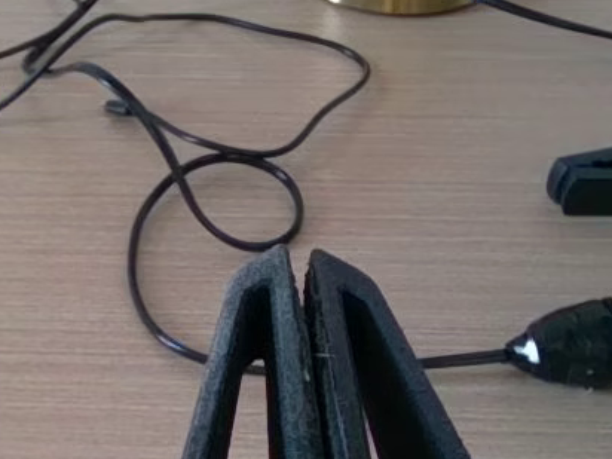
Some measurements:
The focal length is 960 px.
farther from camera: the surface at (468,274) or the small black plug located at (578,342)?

the surface at (468,274)

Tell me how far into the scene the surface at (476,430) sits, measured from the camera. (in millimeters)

approx. 329 mm

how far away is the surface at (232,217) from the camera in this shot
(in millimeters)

approx. 401 mm

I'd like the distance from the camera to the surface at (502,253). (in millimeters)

approx. 393 mm

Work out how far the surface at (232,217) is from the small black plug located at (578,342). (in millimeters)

approx. 148 mm

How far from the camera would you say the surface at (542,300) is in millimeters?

approx. 375 mm

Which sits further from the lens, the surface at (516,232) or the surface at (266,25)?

the surface at (266,25)

